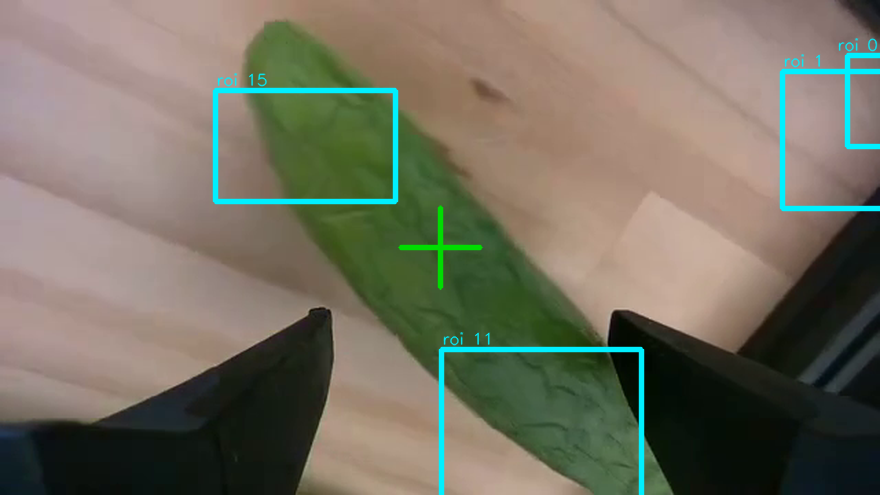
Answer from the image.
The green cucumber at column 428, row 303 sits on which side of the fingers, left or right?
Left

